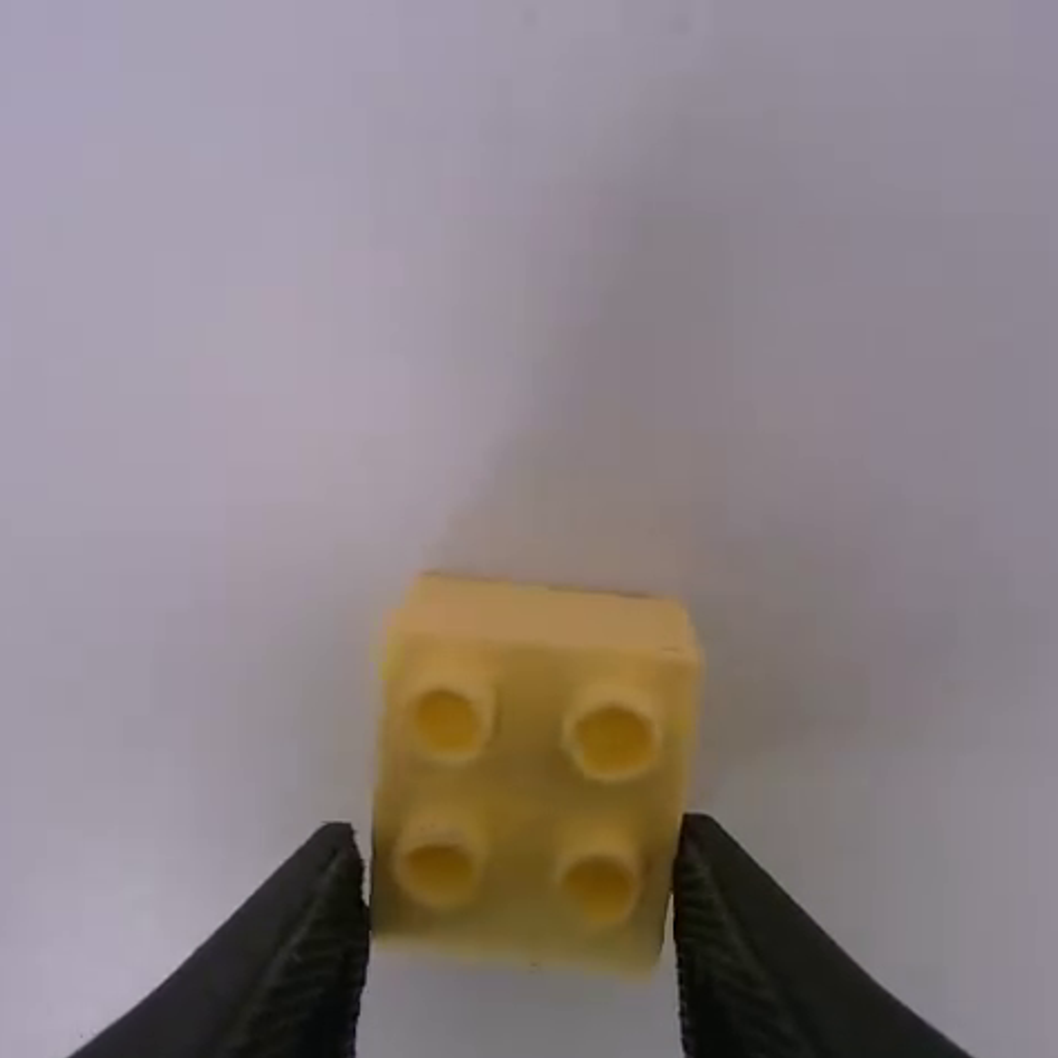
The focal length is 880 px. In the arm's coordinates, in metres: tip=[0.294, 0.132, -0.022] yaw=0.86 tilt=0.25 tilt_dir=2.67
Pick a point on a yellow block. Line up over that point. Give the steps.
Yellow block: pixel (542, 770)
Where the gripper would land: (521, 868)
Error right in the image ≈ 0.003 m
Error up in the image ≈ 0.015 m
Image right, in the arm's axes = (cos(yaw), sin(yaw)) = (cos(0.86), sin(0.86)) = (0.652, 0.758)
Image up, in the arm's axes = (-sin(yaw), cos(yaw)) = (-0.758, 0.652)
Move = error right * image right + error up * image up = 0.003 * (0.652, 0.758) + 0.015 * (-0.758, 0.652) = (-0.009, 0.012) m
Target = tip + move = (0.294, 0.132) + (-0.009, 0.012) = (0.285, 0.144) m
Length of the move = sqrt((-0.009)^2 + 0.012^2) = 0.015 m
Lined up before the move (within 0.02 m)? 0.015 < 0.02, so yes
